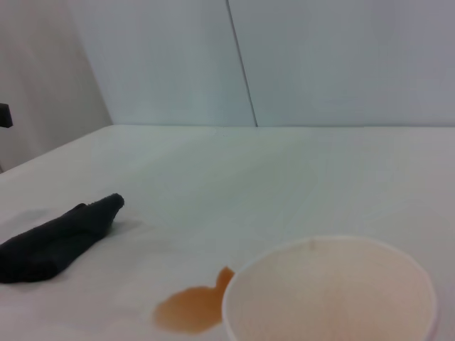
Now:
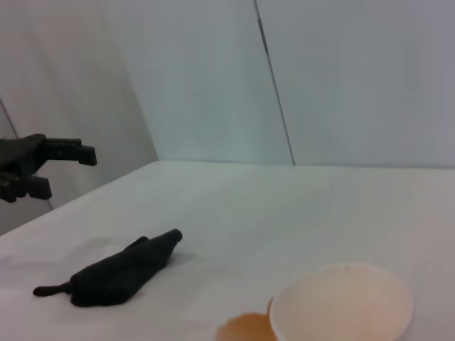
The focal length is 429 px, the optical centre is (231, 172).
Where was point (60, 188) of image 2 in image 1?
[12, 158]
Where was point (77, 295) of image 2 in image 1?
out of view
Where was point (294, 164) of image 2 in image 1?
[257, 126]
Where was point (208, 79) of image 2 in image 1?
[162, 30]
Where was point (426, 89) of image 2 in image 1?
[400, 36]
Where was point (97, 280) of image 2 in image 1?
[22, 252]
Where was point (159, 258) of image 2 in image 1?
[97, 227]
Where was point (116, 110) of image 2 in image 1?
[68, 72]
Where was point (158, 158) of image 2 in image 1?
[111, 122]
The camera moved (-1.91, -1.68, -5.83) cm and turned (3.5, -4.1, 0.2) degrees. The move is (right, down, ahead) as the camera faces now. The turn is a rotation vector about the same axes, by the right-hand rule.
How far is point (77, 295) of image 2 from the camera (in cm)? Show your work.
Same point in image 1: out of view, so can't triangulate
Depth by eye ≈ 46.2 cm
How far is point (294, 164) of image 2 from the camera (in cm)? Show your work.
Same point in image 1: (257, 126)
Lens distortion: small
Without the rotation = (257, 126) rotated by (-3.5, 4.1, -0.2) degrees = (288, 152)
Disparity in y = 152 - 164 = -12 px
Pixels from centre = 152 - 172 = -20 px
Depth = (focal length · move down - pixels from centre · move ahead) / disparity = (429 · (-1.68) - (-20) · (-5.83)) / (-12) = (-720.72 - 116.6) / (-12) = -837.32 / (-12) = 69.8 cm
